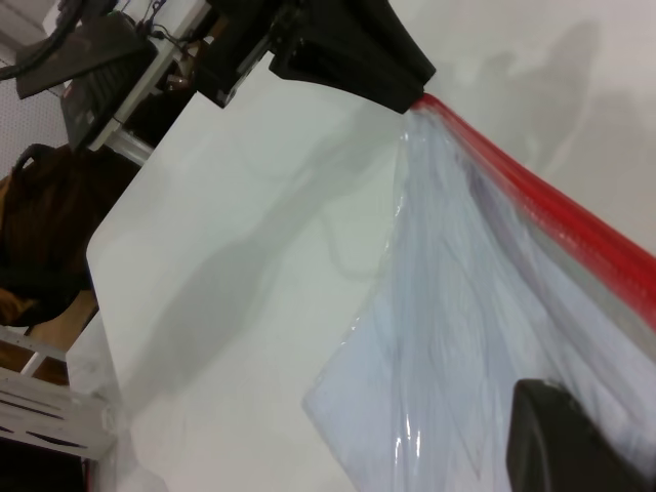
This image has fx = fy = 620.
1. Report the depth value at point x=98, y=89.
Around 1.079m.
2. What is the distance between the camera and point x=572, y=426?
Around 0.102m.
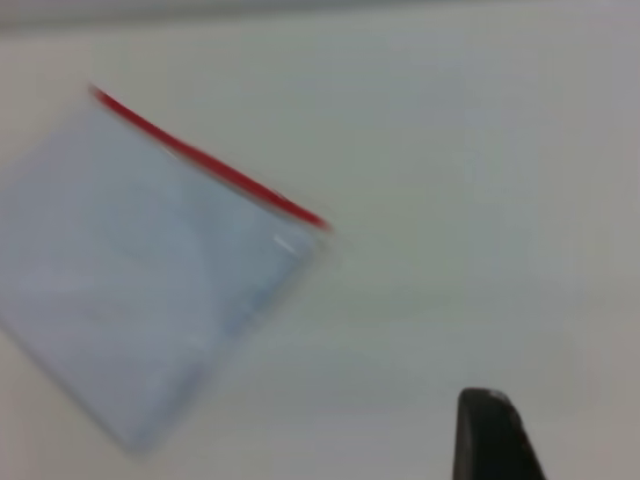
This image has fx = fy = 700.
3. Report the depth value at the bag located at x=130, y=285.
Around 0.475m.
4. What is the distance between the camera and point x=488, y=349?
Around 0.426m.
